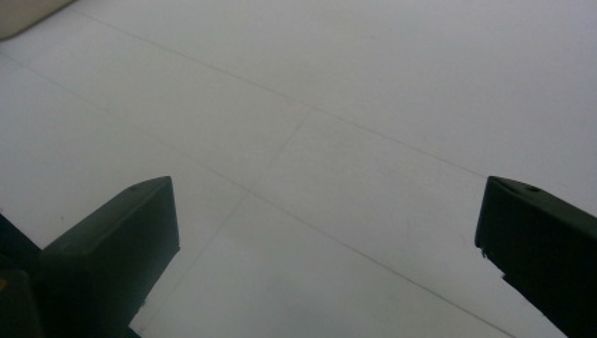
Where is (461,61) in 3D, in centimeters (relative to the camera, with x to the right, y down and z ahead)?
(15.0, -9.9, 27.9)

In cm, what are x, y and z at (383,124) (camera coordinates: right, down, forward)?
(6.9, -3.5, 24.6)

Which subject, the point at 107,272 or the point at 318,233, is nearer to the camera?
the point at 107,272

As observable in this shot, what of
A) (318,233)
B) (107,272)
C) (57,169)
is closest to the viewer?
(107,272)

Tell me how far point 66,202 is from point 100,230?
0.214 meters

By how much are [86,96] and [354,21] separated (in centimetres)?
27.6

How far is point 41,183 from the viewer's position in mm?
239

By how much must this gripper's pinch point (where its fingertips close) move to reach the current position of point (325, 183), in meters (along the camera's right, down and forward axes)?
(0.011, 0.004, 0.108)

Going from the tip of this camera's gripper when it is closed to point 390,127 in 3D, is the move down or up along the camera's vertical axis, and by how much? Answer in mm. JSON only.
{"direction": "up", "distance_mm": 39}

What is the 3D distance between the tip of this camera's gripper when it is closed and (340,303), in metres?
0.098

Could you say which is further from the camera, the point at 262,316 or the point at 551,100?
the point at 551,100

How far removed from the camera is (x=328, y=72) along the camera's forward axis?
28.3 cm

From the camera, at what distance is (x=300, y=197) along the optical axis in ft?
0.708

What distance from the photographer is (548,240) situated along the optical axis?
0.226 ft

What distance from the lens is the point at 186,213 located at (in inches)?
8.52

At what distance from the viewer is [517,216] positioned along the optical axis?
0.251 ft

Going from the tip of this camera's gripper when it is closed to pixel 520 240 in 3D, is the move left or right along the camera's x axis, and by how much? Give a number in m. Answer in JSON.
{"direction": "right", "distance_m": 0.047}

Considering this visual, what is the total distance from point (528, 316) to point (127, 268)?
20.2 cm

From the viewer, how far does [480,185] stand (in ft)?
0.695

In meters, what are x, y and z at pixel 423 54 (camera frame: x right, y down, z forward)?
(0.118, -0.108, 0.288)

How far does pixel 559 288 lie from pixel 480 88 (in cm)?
23.7

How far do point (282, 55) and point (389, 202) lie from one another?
0.179 meters

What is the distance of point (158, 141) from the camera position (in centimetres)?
25.3

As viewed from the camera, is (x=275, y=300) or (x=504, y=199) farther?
(x=275, y=300)

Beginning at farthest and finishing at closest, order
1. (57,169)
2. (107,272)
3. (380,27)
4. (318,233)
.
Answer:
(380,27), (57,169), (318,233), (107,272)

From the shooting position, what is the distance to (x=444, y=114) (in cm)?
24.8
